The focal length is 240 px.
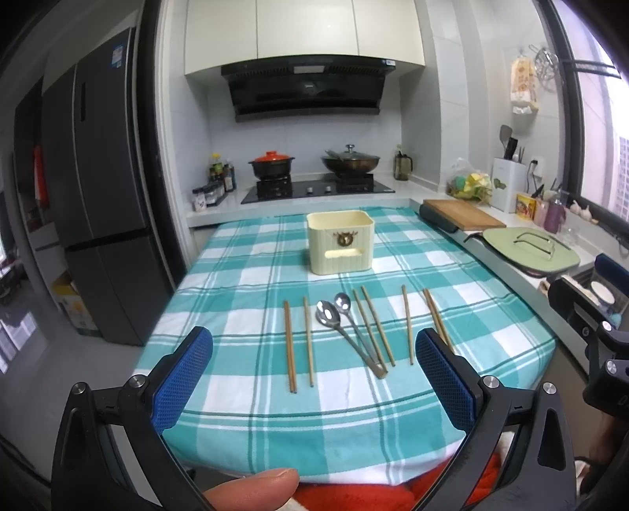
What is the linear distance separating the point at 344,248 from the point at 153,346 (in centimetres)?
48.9

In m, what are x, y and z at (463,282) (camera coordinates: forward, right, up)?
(0.530, 0.384, -0.057)

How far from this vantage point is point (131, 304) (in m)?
1.106

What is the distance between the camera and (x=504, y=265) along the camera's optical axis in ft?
1.584

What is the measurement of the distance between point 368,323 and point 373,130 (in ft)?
4.601

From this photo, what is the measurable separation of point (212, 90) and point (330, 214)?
1.292 m

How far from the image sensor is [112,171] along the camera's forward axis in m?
0.778

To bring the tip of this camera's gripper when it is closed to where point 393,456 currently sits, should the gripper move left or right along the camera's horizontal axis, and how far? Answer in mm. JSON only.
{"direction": "right", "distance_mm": 102}

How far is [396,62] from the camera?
0.916 metres

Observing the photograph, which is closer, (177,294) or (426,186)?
(177,294)

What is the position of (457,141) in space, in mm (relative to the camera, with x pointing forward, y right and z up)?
(994, 760, 621)

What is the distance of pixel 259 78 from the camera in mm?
1022

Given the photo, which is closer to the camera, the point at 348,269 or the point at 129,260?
the point at 348,269

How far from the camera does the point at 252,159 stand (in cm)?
143.6

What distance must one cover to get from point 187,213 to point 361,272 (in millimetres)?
846

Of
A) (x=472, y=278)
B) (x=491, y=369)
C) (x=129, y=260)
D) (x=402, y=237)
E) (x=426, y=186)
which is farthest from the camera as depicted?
(x=426, y=186)

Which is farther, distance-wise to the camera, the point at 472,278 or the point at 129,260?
the point at 129,260

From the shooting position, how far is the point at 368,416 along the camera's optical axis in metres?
0.276

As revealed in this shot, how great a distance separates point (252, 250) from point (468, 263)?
66.9 cm

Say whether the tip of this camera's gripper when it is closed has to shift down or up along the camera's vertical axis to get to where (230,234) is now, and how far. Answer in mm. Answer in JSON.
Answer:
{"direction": "up", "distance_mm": 133}

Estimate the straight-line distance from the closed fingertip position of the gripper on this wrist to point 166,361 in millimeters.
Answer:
79

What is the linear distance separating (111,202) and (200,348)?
4.020ft

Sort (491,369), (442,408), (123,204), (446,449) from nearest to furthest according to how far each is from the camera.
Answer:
(446,449), (442,408), (491,369), (123,204)

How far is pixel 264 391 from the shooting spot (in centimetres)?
32.5

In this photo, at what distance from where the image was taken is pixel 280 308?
507 mm

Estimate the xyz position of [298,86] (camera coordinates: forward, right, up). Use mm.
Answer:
(1094, -79, 964)

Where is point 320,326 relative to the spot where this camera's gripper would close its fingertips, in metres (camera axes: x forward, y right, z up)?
(0.323, 0.015, -0.092)
